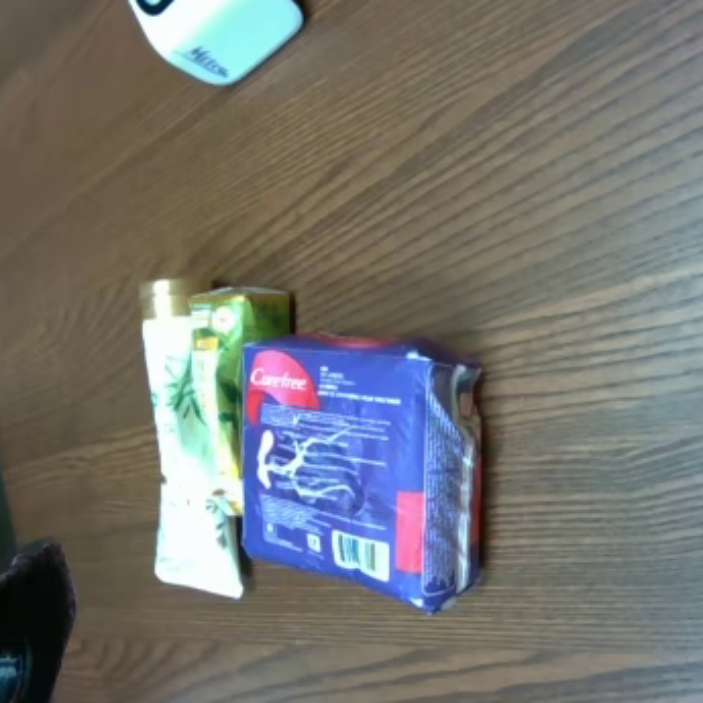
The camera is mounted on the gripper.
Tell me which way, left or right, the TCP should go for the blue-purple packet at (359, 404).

left

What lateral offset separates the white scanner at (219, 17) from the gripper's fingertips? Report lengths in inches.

left: 4.0 in

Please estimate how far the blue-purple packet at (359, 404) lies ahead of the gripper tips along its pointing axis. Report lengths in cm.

around 19.9 cm

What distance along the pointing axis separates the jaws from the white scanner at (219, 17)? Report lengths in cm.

around 36.1 cm

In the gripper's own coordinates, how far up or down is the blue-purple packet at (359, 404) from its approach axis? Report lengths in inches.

down: 3.5 in

